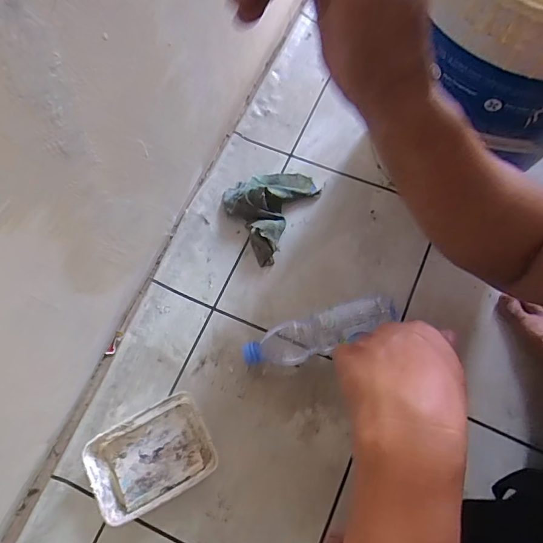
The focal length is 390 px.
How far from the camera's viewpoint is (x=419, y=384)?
23.5 cm

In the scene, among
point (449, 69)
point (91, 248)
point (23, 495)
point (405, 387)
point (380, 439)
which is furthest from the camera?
point (23, 495)

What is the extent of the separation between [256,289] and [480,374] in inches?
15.07

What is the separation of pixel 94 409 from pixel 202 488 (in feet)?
0.669

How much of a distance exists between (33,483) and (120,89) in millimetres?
559

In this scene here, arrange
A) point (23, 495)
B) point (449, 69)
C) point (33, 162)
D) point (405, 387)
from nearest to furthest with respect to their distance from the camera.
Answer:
1. point (405, 387)
2. point (33, 162)
3. point (449, 69)
4. point (23, 495)

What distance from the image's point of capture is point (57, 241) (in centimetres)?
42.7

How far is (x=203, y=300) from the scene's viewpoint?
2.171ft

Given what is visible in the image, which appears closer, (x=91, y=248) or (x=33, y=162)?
(x=33, y=162)

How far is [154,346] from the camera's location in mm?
640

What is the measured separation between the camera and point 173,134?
0.587m

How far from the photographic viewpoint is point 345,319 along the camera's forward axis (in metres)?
0.587

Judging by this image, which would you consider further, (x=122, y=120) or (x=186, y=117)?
(x=186, y=117)

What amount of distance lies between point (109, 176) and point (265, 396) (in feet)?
1.271

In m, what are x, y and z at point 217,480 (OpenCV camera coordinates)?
(-0.079, 0.307, 0.579)

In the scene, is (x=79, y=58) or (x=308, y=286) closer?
(x=79, y=58)

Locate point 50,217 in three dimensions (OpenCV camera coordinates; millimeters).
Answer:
(-228, -55, 407)

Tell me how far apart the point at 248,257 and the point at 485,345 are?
1.331ft

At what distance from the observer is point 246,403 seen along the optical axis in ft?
2.002

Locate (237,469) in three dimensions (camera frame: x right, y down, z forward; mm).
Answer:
(-51, 293, 583)

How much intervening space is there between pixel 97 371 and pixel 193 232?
0.275 m

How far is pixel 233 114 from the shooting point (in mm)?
760

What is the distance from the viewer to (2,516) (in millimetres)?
559
